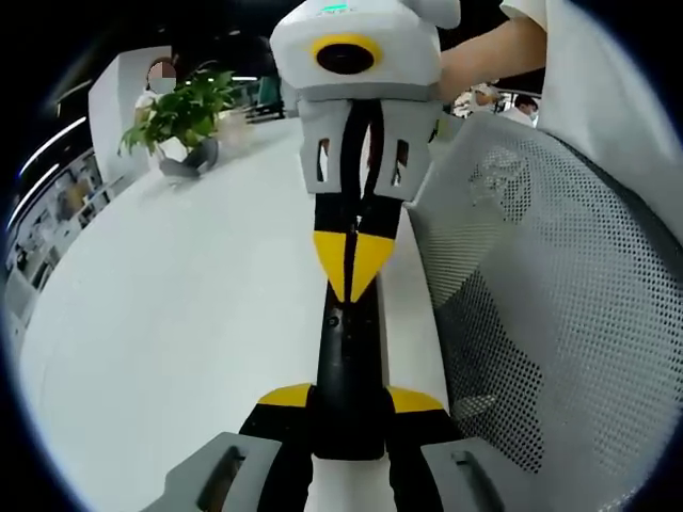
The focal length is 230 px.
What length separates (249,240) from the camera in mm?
230

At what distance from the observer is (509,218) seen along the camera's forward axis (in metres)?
0.147

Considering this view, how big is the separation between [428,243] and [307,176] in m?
0.158

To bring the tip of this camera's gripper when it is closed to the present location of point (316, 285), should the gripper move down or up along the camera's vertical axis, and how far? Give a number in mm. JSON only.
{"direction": "up", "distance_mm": 41}

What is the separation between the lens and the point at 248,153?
528mm

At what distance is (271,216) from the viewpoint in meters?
0.265

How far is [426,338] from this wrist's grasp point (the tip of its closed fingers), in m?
0.060

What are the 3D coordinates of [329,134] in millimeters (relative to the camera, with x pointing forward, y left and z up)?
(109, 13, 78)

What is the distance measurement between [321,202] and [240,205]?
0.760ft

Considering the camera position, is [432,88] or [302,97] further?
[302,97]

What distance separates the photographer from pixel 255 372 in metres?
0.131

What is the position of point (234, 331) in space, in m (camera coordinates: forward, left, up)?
(0.152, 0.091, -0.044)

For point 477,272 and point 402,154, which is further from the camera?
point 477,272

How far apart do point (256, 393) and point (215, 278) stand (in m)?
0.122

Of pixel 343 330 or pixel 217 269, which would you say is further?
pixel 217 269

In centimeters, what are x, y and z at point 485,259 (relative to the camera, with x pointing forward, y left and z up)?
(16.7, -11.1, 1.2)

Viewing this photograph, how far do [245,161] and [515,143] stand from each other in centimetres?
54.6

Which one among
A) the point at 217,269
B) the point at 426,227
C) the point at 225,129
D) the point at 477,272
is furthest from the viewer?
the point at 225,129

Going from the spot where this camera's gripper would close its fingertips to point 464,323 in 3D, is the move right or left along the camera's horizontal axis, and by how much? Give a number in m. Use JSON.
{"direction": "right", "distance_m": 0.095}

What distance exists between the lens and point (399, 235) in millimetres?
235

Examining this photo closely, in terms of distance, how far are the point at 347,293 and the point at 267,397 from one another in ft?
0.268

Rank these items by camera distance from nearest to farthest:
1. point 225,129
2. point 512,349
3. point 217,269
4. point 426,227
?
point 512,349
point 217,269
point 426,227
point 225,129

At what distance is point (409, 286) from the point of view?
18.4 centimetres

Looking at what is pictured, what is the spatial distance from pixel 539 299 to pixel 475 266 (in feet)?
0.229

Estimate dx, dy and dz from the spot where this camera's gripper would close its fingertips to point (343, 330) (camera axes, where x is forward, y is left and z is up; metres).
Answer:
(0.013, 0.004, 0.016)

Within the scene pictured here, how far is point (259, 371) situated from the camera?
5.18 inches

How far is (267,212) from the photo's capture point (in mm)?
271
